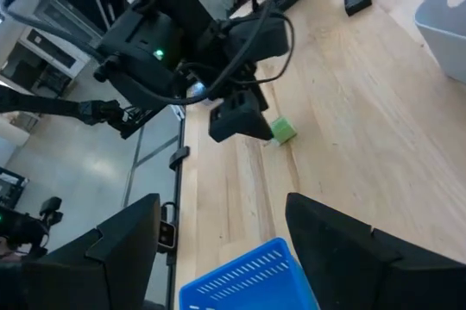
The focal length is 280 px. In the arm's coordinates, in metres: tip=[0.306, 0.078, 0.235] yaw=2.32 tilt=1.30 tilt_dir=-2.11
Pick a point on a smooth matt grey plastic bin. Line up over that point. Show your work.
Smooth matt grey plastic bin: pixel (442, 21)
Spot straight below the gripper: below the picture
Offset right in the picture ≈ 0.165 m
Offset up in the picture ≈ 0.229 m
Picture right, in the arm's axes = (cos(yaw), sin(yaw)) = (cos(2.32), sin(2.32)) = (-0.681, 0.732)
Picture up, in the arm's axes = (-sin(yaw), cos(yaw)) = (-0.732, -0.681)
Move = offset right × picture right + offset up × picture up = 0.165 × (-0.681, 0.732) + 0.229 × (-0.732, -0.681) = (-0.280, -0.035) m
New position = tip + move = (0.306, 0.078) + (-0.280, -0.035) = (0.026, 0.043) m
Distance to move = √((-0.280)² + (-0.035)²) = 0.282 m
Lined up before the move (within 0.02 m)? 0.282 ≥ 0.02, so no
